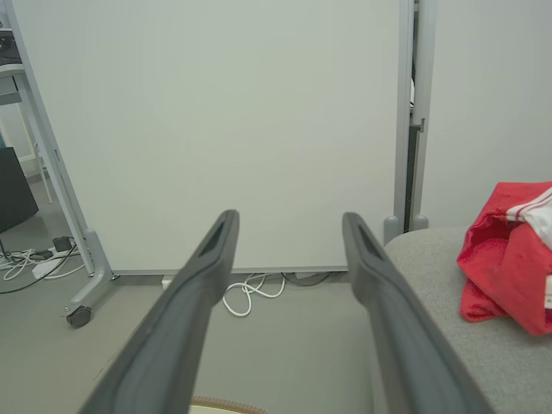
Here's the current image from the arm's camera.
Operator: Point 510,30 from point 280,390, distance? Give it in cm. Leave out the unit.
Robot: 93.6
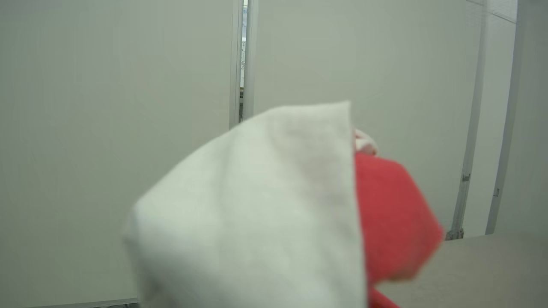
Operator: Point 97,229 from point 191,119, distance? Give it in cm. Leave out the unit.
Robot: 44.4
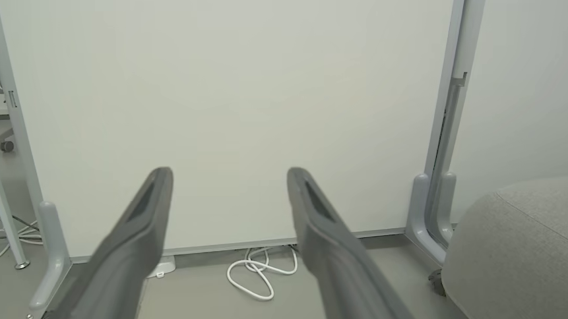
Operator: Point 275,186 from point 563,107, distance? Give it in cm. Leave out the unit.
Robot: 79.9
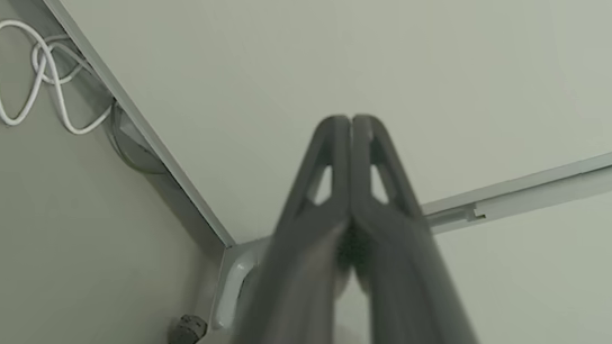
Operator: Point 181,139 from point 546,215, distance? Give it in cm. Leave out the unit.
Robot: 60.9
